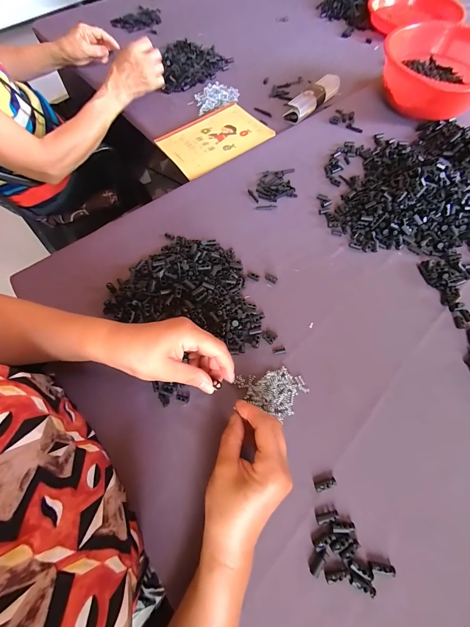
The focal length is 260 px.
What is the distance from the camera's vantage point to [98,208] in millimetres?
734

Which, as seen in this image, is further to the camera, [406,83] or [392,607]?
[406,83]

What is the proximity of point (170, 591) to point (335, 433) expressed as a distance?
0.775 ft

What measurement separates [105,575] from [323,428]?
0.824 ft

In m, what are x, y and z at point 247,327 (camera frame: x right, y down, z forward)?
(0.017, 0.019, 0.363)

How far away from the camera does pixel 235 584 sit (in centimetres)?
22.2

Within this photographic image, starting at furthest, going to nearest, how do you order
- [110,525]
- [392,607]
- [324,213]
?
1. [324,213]
2. [392,607]
3. [110,525]

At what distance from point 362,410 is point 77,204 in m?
0.825

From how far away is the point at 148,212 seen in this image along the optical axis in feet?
1.488

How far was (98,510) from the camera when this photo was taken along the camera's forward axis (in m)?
0.231

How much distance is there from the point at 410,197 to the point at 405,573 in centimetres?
49.5

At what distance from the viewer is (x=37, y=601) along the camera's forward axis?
16.2 cm

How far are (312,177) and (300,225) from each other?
120 millimetres

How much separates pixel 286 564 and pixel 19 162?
74.7cm

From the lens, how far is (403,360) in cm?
35.6

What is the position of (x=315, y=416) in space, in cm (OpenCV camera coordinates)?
(10.2, 13.1, 32.9)

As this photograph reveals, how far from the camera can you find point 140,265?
391 millimetres

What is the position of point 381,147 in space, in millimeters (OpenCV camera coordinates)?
(291, -329, 513)

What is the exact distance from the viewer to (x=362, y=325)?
37.3 cm

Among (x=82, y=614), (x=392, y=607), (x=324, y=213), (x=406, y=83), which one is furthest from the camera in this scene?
(x=406, y=83)

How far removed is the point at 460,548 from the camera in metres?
0.269

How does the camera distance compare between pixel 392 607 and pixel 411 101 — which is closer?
pixel 392 607

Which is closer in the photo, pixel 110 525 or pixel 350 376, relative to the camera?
pixel 110 525
